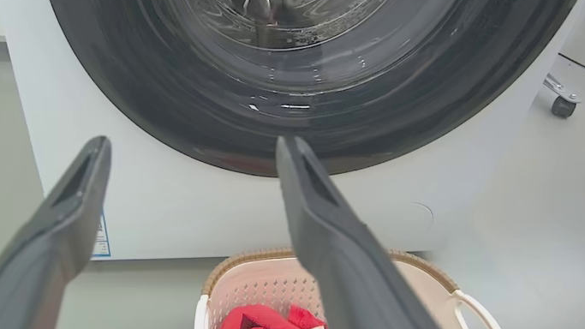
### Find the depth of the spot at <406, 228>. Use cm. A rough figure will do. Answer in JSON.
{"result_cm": 68}

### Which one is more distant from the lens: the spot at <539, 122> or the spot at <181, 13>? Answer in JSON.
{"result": "spot at <539, 122>"}

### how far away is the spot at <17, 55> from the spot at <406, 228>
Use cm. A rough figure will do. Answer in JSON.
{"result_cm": 58}

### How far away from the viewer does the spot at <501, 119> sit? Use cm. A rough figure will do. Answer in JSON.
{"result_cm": 57}

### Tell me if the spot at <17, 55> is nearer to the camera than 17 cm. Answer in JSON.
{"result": false}

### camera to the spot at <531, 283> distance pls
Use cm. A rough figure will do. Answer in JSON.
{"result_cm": 77}

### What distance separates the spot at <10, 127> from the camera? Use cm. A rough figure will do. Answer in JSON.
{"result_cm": 80}

